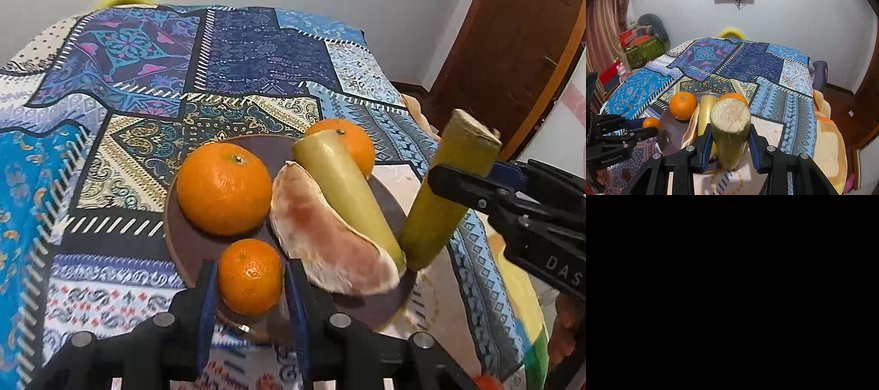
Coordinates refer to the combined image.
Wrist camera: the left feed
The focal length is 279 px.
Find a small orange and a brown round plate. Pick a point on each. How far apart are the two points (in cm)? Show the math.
Small orange: pixel (251, 276), depth ~ 10.9 cm
Brown round plate: pixel (198, 249), depth ~ 17.0 cm
Gap across the image ~ 3.3 cm
Depth gap = 17.0 - 10.9 = 6.1 cm
Distance = sqrt(gap across the image**2 + depth gap**2) = sqrt(3.3**2 + 6.1**2) = 6.9 cm
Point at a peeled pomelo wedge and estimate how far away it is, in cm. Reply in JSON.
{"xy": [325, 235], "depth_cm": 16.3}
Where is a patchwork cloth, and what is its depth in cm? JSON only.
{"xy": [27, 199], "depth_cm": 16.7}
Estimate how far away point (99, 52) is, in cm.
27.4
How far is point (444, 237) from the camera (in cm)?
15.0
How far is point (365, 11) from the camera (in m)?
1.207
